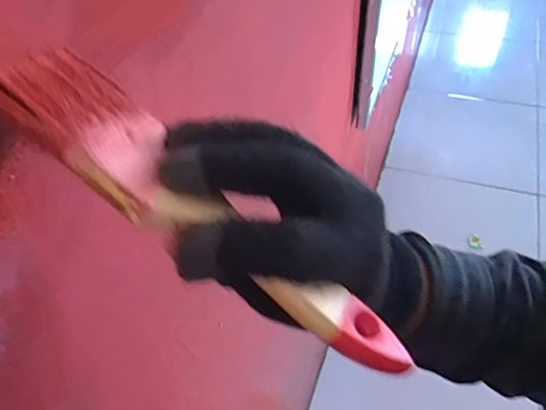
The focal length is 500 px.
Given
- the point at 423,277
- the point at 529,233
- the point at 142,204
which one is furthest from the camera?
the point at 529,233

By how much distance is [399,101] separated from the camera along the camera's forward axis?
210.2cm

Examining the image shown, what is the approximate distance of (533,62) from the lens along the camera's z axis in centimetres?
254.2

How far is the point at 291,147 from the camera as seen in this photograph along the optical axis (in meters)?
0.20

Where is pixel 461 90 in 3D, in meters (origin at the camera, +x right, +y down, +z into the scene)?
(0.947, -0.575, 2.520)

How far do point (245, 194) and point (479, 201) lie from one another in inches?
72.28

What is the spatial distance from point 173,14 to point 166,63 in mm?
31

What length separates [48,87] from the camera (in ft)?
0.61

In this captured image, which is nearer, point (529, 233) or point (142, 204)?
point (142, 204)

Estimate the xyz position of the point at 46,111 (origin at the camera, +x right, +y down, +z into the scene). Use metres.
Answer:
(-0.082, -0.034, 0.179)

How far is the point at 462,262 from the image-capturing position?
289 mm

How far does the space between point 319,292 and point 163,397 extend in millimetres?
1188

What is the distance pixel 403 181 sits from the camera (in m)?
1.95

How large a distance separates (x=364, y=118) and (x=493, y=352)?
2.560 feet

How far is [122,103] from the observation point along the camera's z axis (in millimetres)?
205

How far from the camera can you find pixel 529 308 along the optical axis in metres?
0.29

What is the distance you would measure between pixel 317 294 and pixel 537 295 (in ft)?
0.56

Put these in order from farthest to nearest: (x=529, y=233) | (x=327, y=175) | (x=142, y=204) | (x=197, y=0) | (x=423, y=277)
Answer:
(x=529, y=233), (x=197, y=0), (x=423, y=277), (x=327, y=175), (x=142, y=204)

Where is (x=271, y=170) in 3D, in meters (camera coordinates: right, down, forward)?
(-0.001, -0.013, 0.192)

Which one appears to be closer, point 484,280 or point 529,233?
point 484,280

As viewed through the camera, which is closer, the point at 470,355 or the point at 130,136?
the point at 130,136

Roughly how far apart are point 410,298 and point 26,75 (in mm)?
211

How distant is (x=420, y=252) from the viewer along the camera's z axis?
28.5 cm
